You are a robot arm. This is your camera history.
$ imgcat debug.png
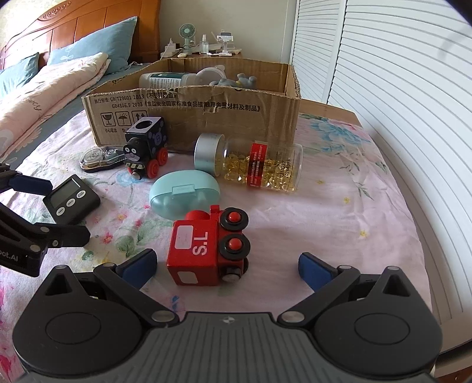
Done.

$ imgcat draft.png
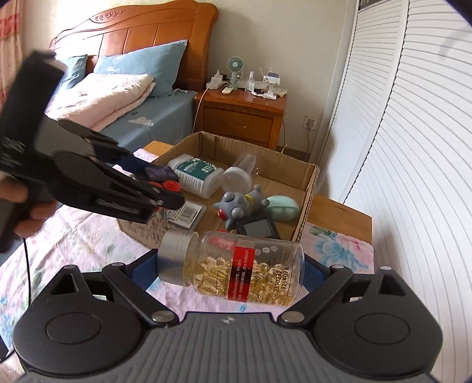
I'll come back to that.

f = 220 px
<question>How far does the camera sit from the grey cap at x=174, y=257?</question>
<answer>The depth is 0.12 m.</answer>
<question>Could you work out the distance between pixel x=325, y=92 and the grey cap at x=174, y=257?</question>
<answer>approx 1.49 m</answer>
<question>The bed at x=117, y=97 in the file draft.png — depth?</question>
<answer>Its depth is about 0.84 m.</answer>
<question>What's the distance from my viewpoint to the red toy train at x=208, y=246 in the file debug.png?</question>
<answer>Looks like 0.13 m.</answer>
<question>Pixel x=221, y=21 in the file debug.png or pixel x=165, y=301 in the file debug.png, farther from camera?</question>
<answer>It's pixel x=221, y=21 in the file debug.png.</answer>
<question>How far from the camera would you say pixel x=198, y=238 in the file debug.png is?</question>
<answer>Somewhere near 0.13 m.</answer>
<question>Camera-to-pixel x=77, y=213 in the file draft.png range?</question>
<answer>The camera is 0.34 m from pixel x=77, y=213 in the file draft.png.</answer>
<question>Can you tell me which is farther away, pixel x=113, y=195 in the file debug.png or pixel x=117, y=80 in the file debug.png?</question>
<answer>Pixel x=117, y=80 in the file debug.png is deeper.</answer>
